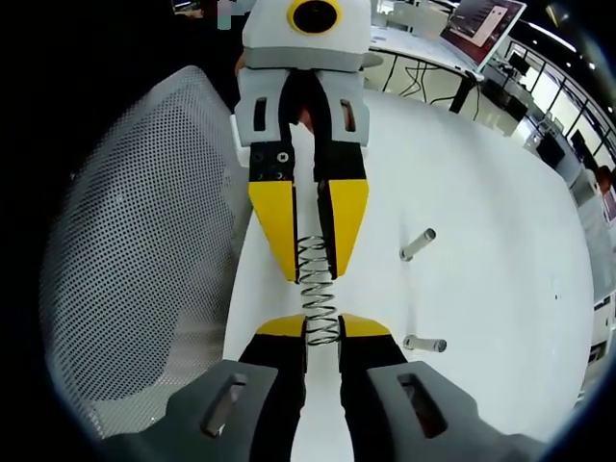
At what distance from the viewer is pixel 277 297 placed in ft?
0.631

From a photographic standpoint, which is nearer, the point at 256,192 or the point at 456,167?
the point at 256,192

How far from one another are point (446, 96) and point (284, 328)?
10.902 ft

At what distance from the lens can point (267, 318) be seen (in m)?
0.182

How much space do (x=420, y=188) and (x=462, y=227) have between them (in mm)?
85

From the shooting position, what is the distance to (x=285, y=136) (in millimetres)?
100

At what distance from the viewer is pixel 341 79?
0.353 feet

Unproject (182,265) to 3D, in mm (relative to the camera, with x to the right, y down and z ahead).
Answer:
(-131, 37, 167)

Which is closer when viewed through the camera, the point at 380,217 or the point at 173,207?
the point at 173,207

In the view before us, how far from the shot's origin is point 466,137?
341 mm

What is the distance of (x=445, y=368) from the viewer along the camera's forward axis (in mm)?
151

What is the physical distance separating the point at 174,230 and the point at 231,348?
128 mm

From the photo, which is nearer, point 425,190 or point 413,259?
point 413,259

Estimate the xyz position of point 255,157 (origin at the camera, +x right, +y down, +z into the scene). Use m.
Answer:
(-0.030, -0.035, 0.095)

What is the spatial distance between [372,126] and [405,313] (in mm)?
303

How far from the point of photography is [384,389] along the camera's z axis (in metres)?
0.043

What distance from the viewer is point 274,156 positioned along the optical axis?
0.318ft

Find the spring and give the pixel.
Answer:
(316, 289)
